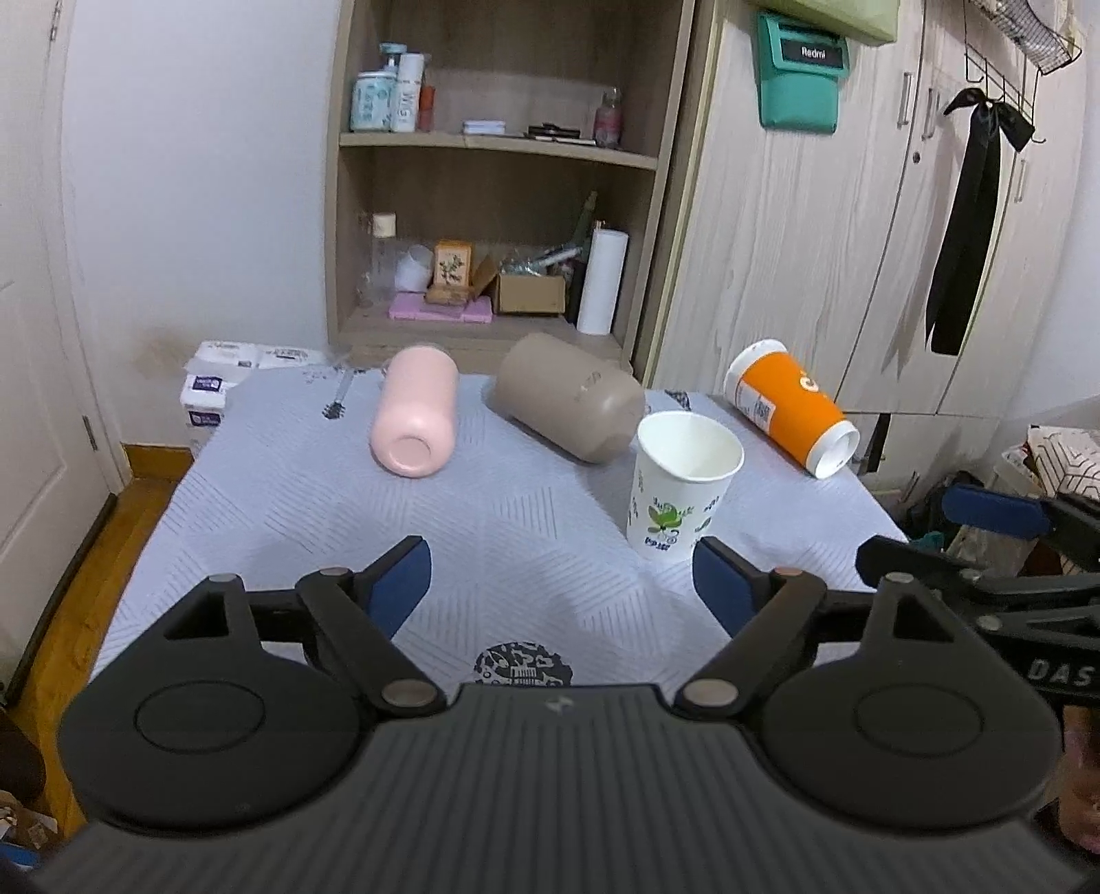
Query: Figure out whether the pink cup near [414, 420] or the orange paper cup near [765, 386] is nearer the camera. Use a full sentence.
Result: Checking the orange paper cup near [765, 386] against the pink cup near [414, 420], the one with less depth is the pink cup.
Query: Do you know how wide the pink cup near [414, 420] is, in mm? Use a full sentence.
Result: From the image, the width of the pink cup near [414, 420] is estimated at 56mm.
